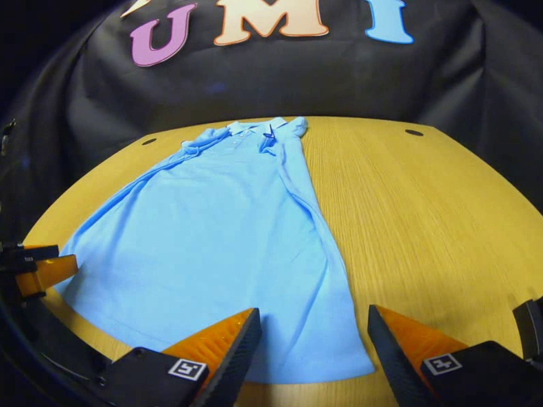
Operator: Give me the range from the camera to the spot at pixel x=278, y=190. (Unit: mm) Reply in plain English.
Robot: It's about 296mm away.
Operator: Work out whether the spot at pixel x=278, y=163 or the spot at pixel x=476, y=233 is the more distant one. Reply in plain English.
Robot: The spot at pixel x=278, y=163 is farther.
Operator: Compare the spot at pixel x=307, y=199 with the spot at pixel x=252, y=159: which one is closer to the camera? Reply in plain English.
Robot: the spot at pixel x=307, y=199
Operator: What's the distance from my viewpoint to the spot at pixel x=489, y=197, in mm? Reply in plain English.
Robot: 233mm, roughly.
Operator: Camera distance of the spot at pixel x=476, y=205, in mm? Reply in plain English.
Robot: Close to 221mm.
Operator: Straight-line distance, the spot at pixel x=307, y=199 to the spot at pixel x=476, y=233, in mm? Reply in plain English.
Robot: Best guess: 227mm.
